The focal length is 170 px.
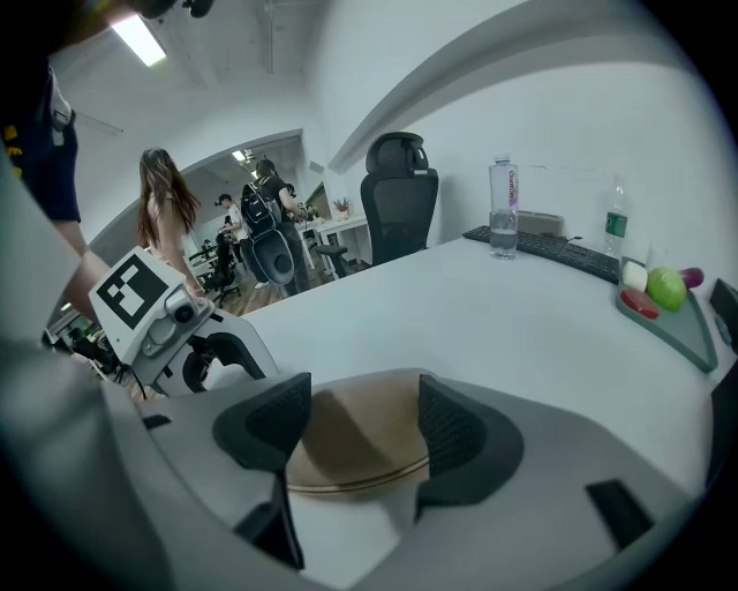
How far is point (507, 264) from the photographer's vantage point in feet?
1.046

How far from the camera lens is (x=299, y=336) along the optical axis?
0.865ft

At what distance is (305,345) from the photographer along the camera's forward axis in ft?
0.796

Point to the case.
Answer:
(358,444)

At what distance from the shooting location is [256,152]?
2.362 metres

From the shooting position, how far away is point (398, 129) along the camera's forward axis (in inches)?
34.97

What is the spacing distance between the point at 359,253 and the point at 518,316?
8.128 ft

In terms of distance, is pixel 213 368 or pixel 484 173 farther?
pixel 484 173

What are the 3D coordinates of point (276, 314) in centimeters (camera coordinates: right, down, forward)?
(-18.9, 5.3, 34.1)

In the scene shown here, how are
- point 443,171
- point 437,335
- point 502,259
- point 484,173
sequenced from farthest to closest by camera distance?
1. point 443,171
2. point 484,173
3. point 502,259
4. point 437,335

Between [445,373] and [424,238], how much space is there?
0.869 meters

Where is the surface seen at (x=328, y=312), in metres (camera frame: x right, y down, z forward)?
(-0.069, 0.041, 0.309)

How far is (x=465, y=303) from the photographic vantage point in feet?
0.818

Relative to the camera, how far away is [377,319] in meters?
0.264

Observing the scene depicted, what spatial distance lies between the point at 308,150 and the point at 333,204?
869 millimetres

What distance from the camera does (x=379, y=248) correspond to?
74.4 centimetres

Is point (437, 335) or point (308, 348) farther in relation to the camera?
point (308, 348)

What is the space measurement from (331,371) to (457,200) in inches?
38.12
